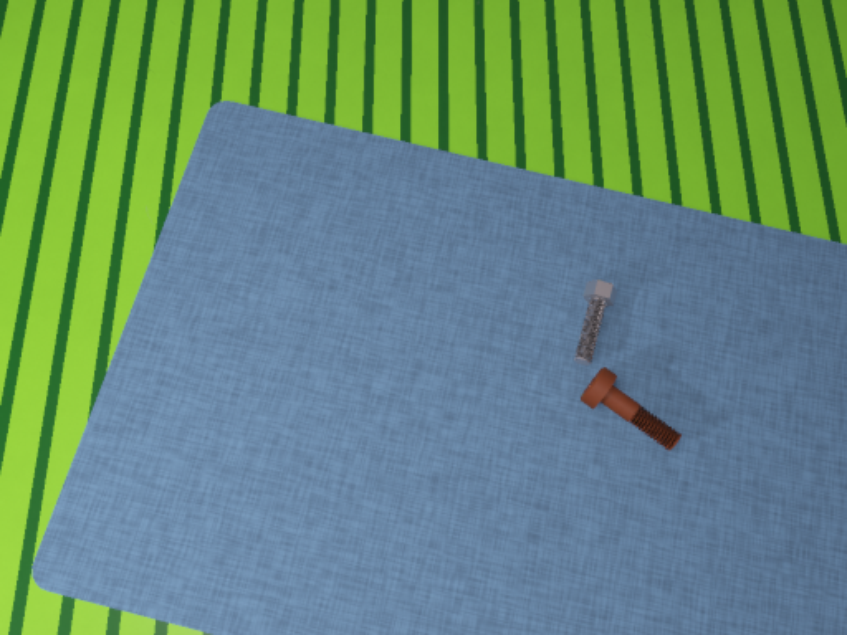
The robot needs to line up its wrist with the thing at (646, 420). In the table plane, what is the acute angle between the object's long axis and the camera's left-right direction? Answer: 37 degrees.
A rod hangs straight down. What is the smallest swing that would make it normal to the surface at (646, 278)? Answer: 0 degrees.
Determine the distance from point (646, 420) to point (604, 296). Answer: 3in.
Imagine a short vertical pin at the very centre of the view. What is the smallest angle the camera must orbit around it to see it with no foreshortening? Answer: 72 degrees.
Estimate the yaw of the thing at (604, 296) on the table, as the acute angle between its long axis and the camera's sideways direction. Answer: 72 degrees.
